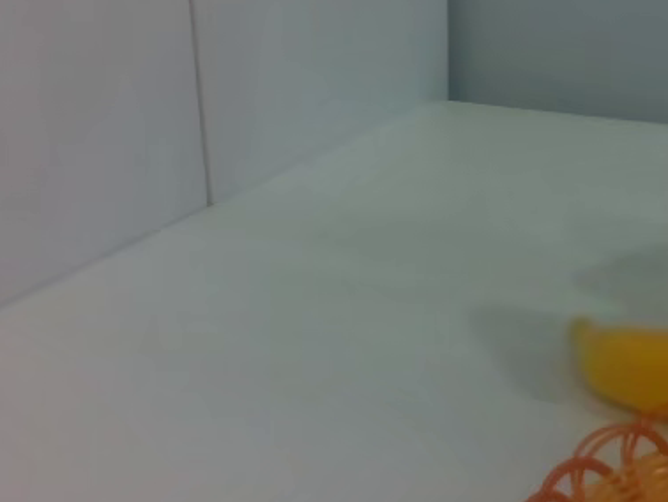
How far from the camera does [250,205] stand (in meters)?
0.748

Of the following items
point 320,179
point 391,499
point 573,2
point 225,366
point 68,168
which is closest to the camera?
point 391,499

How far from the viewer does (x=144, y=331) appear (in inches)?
22.30

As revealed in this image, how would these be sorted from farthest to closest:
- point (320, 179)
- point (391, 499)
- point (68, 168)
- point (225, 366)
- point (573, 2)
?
point (573, 2) → point (320, 179) → point (68, 168) → point (225, 366) → point (391, 499)

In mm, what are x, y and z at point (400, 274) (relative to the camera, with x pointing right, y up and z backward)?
(39, -14, -625)

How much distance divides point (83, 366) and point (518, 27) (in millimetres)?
606

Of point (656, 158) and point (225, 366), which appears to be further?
point (656, 158)

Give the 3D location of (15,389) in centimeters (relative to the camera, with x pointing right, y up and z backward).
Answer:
(-14.7, -6.4, -51.4)

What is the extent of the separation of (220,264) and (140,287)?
0.169 ft

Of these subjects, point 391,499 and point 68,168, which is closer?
point 391,499

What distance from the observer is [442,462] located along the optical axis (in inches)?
17.29

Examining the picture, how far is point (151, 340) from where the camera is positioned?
1.828ft

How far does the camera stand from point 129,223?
673mm

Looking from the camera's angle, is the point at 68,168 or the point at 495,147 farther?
the point at 495,147

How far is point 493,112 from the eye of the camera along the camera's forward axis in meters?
0.979

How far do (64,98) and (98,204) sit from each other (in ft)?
0.229

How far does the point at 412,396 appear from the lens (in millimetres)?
491

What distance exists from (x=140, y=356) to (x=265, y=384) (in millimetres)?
72

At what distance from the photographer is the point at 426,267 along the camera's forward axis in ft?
2.073

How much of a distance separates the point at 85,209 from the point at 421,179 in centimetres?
26.3

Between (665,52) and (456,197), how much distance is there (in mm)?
305

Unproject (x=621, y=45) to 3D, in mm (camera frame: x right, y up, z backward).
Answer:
(257, 185, -950)

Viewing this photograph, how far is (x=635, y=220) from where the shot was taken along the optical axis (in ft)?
2.285
